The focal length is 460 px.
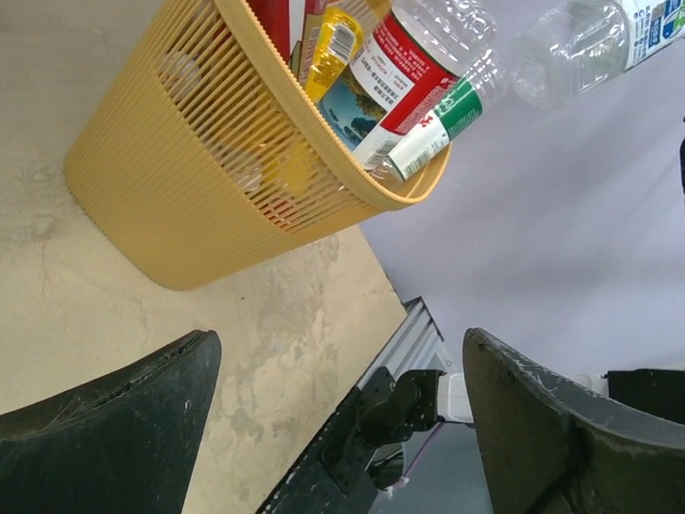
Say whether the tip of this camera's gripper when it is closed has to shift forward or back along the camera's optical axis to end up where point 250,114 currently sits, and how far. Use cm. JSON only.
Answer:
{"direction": "forward", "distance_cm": 16.5}

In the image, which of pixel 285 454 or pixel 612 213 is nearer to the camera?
pixel 285 454

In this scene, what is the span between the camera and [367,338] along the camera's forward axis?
735mm

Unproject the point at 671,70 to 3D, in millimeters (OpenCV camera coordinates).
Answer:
(428, -243, 577)

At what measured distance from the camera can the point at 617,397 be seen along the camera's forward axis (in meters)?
0.404

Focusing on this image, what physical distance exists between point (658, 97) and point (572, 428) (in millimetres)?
694

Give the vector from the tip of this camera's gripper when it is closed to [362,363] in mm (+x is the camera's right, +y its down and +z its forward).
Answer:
(31, 138, 557)

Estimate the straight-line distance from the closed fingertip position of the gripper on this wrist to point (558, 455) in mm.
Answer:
81

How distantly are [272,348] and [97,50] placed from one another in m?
0.409

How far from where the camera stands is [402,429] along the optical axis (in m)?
0.581

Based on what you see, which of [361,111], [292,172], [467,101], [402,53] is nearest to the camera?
[402,53]

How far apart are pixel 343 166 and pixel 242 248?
0.501 feet

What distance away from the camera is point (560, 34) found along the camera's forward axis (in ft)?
1.114

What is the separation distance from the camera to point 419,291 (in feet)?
2.924

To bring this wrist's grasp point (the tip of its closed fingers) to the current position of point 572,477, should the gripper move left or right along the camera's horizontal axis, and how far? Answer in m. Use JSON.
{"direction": "right", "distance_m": 0.037}

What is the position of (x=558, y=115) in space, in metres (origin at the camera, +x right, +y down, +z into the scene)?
(0.316, -0.208, 0.660)

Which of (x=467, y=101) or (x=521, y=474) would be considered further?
(x=467, y=101)

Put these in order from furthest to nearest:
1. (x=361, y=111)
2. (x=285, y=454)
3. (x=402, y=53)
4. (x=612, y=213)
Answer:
(x=612, y=213), (x=285, y=454), (x=361, y=111), (x=402, y=53)

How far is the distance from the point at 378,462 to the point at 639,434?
635 millimetres

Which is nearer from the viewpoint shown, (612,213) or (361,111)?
(361,111)

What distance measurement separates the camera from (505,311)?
82.0 cm

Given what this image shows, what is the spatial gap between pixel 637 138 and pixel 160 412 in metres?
0.719

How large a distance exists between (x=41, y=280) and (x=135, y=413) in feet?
1.307

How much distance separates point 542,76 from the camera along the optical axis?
14.04 inches

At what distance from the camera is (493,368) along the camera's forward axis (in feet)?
0.369

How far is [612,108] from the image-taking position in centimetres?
62.3

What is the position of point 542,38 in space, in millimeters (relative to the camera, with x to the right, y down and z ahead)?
(152, -166, 343)
